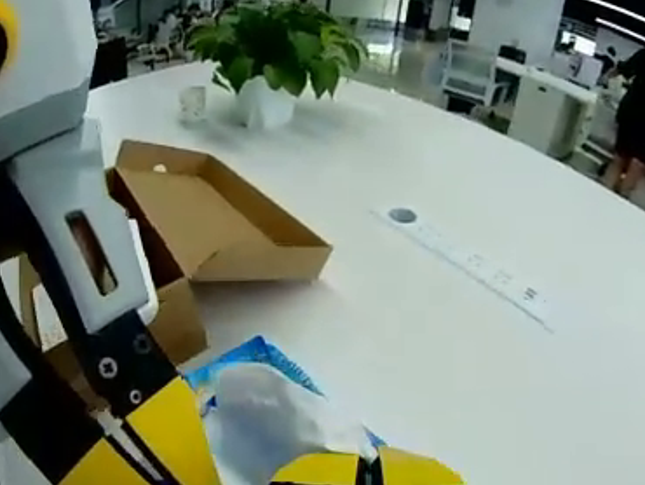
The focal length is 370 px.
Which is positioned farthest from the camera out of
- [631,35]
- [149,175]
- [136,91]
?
[631,35]

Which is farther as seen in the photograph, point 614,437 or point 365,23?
point 365,23

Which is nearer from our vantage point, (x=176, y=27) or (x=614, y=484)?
(x=614, y=484)

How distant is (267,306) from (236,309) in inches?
1.31

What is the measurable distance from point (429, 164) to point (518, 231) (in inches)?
9.30

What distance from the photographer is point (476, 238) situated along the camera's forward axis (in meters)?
0.497

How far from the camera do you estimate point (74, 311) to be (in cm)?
8.1

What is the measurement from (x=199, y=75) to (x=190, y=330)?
1373 mm

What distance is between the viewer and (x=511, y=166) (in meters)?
0.737

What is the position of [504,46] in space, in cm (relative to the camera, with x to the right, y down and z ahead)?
(248.0, -288.1, 427.1)

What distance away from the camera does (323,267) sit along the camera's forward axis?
1.413ft

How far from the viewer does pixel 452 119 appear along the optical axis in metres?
0.981

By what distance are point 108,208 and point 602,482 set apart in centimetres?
39.2

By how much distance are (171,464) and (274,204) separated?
38.0 cm

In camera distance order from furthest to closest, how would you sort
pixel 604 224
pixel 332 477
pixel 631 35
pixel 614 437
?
pixel 631 35 → pixel 604 224 → pixel 614 437 → pixel 332 477

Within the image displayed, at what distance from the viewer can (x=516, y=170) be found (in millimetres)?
720

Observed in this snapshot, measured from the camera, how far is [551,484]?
0.702 ft

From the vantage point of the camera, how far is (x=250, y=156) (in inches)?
26.94

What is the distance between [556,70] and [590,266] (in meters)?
5.207

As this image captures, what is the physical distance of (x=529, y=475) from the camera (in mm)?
224

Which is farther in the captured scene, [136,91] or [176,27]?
[176,27]

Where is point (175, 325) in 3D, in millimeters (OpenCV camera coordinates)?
(-126, 67, 290)

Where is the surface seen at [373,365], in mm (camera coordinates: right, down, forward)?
(46, 113, 323)
